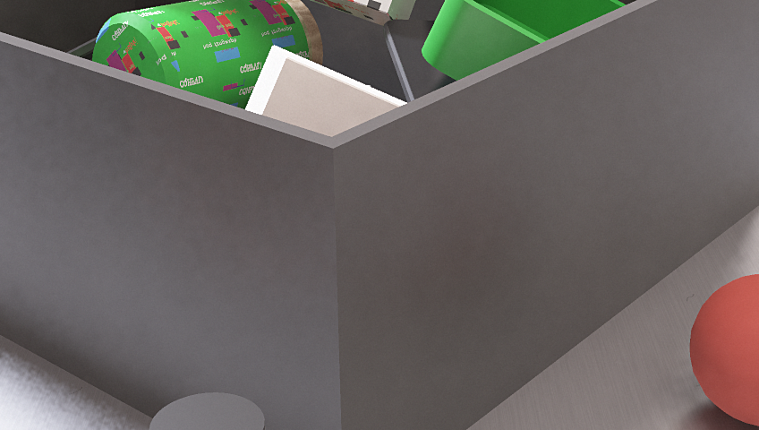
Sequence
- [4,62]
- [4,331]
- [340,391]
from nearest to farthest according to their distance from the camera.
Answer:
[340,391] < [4,62] < [4,331]

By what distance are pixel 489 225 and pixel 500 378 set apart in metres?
0.087

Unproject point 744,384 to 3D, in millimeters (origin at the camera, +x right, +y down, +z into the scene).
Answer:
(161, 75, 564)

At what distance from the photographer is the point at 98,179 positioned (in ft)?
1.856

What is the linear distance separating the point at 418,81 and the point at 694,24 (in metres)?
0.164

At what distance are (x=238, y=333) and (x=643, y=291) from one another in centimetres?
26.6

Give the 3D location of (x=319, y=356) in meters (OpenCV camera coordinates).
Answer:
(-0.024, 0.056, 0.508)

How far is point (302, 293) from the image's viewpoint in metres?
0.501

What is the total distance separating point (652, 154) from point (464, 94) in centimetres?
18.7

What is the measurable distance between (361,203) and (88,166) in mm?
150

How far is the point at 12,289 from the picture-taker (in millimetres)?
651

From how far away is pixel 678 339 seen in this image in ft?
2.181

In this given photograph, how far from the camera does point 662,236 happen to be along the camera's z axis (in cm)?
70.7

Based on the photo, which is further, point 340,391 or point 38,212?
point 38,212

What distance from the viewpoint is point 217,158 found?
19.95 inches

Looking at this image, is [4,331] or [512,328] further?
[4,331]

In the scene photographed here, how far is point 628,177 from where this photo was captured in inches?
25.75

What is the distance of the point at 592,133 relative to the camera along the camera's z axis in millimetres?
611

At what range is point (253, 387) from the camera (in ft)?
1.785

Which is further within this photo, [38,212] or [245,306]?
[38,212]

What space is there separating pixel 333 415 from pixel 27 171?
0.199 m

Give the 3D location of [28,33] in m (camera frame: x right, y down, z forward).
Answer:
(-0.291, -0.150, 1.059)

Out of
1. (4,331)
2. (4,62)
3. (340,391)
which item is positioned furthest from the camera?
(4,331)
